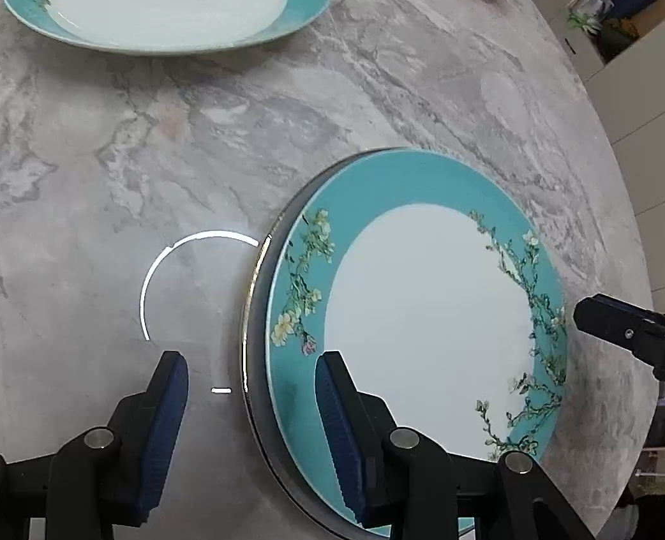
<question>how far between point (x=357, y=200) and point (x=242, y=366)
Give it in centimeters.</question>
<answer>9.6 cm</answer>
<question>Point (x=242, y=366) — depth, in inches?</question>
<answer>6.2 in</answer>
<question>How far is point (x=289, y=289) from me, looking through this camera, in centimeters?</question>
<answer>16.3 cm</answer>
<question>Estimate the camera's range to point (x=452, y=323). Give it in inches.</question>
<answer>8.4 in</answer>
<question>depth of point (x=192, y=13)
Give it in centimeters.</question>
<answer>20.6 cm</answer>
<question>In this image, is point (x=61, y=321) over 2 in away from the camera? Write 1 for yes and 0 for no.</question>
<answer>1</answer>
